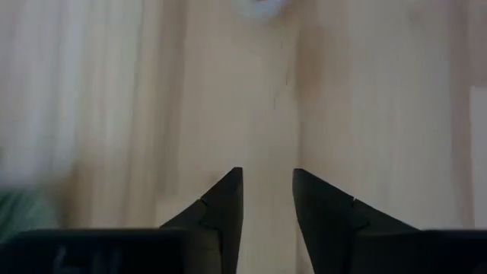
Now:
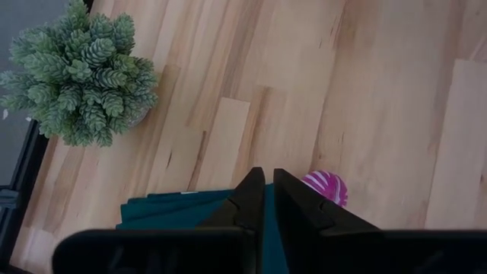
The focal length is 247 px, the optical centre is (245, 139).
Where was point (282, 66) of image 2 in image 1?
[230, 142]
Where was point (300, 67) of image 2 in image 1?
[256, 139]
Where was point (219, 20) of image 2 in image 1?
[131, 88]
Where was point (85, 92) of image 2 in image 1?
out of view
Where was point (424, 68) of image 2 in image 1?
[432, 112]
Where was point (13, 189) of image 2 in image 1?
out of view
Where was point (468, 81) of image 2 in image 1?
out of view
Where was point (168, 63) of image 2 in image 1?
[75, 163]
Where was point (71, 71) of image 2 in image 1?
out of view
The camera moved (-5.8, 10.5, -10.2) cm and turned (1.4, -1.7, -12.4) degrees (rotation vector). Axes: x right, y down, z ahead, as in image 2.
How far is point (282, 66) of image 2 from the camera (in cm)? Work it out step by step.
Same point in image 1: (230, 142)
Lens distortion: small
Without the rotation = (230, 142) rotated by (-1.4, 1.7, 12.4) degrees = (236, 145)
Parallax in y = 145 - 66 = 79 px
Pixels from centre = 145 - 139 = 6 px
Depth = (focal length × move down - pixels from centre × move ahead) / parallax = (247 × 10.5 - 6 × (-10.2)) / 79 = (2593.5 - (-61.2)) / 79 = 2654.7 / 79 = 33.6 cm
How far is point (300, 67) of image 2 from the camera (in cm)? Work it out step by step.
Same point in image 1: (256, 139)
Lens distortion: small
Without the rotation = (256, 139) rotated by (-1.4, 1.7, 12.4) degrees = (262, 148)
Parallax in y = 148 - 67 = 81 px
Pixels from centre = 148 - 139 = 9 px
Depth = (focal length × move down - pixels from centre × move ahead) / parallax = (247 × 10.5 - 9 × (-10.2)) / 81 = (2593.5 - (-91.8)) / 81 = 2685.3 / 81 = 33.2 cm
